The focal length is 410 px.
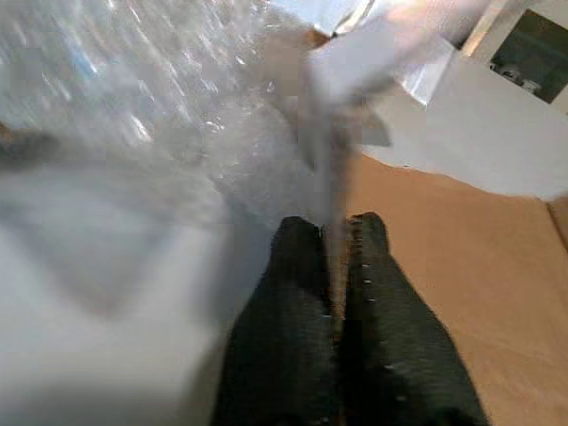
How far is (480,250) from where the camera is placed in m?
0.145

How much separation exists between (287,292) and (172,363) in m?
0.031

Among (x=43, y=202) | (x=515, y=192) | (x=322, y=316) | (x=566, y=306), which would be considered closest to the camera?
(x=322, y=316)

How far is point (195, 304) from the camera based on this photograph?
0.090 metres

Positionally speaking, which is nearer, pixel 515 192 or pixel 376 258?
pixel 376 258

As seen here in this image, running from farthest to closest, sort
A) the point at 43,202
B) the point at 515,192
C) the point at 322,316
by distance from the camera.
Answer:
the point at 515,192
the point at 43,202
the point at 322,316

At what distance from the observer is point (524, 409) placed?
9.7 cm

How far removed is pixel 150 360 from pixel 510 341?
0.320 feet

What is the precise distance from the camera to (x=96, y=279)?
0.088m

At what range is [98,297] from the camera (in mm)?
85

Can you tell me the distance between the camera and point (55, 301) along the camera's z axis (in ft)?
0.267

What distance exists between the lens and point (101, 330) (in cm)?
8.1

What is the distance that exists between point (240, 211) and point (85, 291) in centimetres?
4.4

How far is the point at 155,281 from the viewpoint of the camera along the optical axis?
91mm

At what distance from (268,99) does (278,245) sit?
0.055 m

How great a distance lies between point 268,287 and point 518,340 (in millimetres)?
88

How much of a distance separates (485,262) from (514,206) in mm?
53

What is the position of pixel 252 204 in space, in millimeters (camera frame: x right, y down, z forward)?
(-9, -2, 114)

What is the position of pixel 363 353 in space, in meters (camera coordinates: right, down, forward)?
(0.012, 0.022, 0.062)

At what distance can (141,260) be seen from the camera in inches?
3.70

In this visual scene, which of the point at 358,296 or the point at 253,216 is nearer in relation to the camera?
the point at 358,296

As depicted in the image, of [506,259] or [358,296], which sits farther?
[506,259]

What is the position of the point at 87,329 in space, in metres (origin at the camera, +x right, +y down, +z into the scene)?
(-0.038, 0.023, 0.080)
